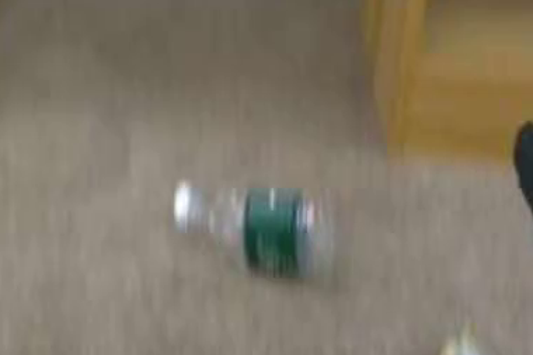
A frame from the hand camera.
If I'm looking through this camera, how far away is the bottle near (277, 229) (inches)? It's roughly 24.4 in from the lens.
